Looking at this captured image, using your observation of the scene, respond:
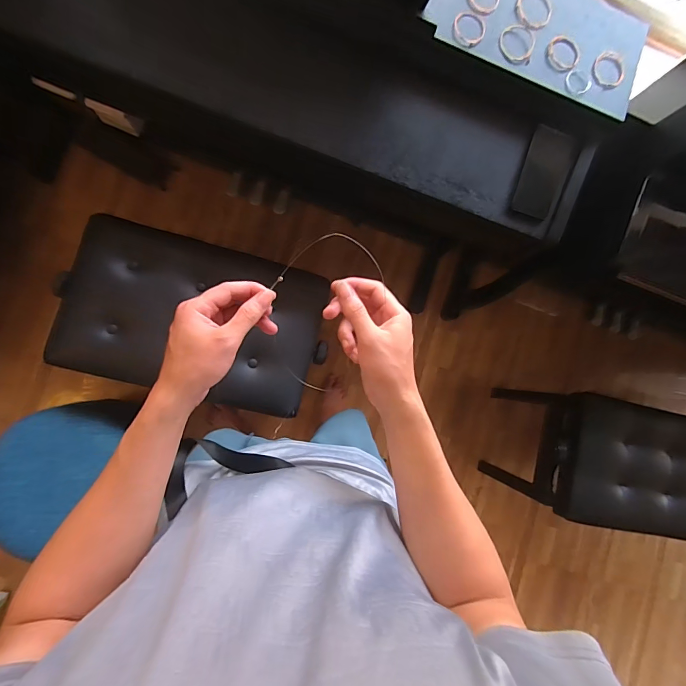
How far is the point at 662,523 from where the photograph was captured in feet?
3.608

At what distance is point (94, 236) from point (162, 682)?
3.004ft

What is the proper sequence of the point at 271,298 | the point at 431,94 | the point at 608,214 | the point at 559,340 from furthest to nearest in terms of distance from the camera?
the point at 559,340
the point at 608,214
the point at 431,94
the point at 271,298

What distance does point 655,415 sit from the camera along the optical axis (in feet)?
3.878

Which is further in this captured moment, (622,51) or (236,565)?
(622,51)

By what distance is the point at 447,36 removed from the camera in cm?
65.5

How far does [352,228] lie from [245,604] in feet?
4.867

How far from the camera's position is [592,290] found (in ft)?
5.087

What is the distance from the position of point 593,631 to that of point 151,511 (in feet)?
7.235

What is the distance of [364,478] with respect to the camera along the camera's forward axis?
498mm

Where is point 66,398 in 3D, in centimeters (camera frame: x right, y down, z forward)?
(-104.9, 20.9, 147.4)

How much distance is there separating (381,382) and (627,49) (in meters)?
0.821

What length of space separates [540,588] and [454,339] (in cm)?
113.1

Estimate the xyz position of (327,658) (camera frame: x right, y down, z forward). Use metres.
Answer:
(-0.009, 0.178, 0.219)

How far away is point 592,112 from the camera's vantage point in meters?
0.705

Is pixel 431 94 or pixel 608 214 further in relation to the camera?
pixel 608 214

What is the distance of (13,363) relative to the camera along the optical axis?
1.411 m

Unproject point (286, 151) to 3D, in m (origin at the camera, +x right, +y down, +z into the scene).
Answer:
(-0.211, -0.715, 1.447)

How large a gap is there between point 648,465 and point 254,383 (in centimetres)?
112.0

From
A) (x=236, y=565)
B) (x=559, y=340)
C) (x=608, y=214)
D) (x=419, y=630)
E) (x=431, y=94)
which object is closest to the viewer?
(x=419, y=630)

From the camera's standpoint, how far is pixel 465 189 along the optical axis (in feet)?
2.440

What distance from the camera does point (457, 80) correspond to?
2.244ft
